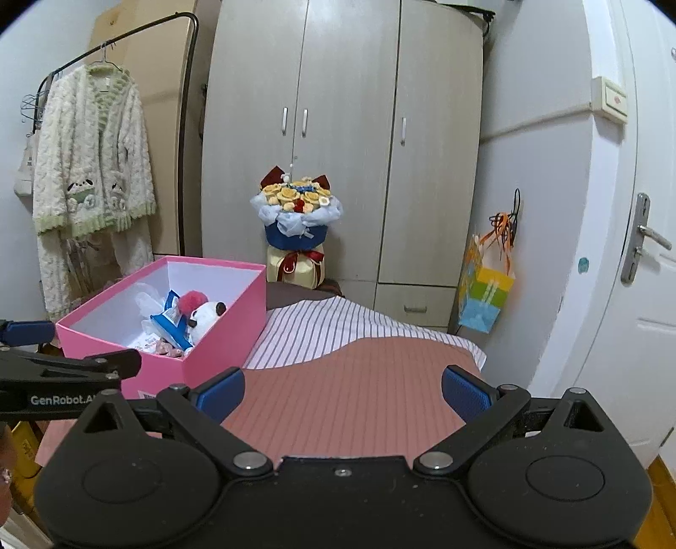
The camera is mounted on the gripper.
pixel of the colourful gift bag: (x=485, y=291)
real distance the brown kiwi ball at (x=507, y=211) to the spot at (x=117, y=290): Not in frame
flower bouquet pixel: (x=295, y=220)
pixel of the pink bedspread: (x=359, y=392)
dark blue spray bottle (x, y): No dark blue spray bottle visible
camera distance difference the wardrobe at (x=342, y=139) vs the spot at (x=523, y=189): 24.8 centimeters
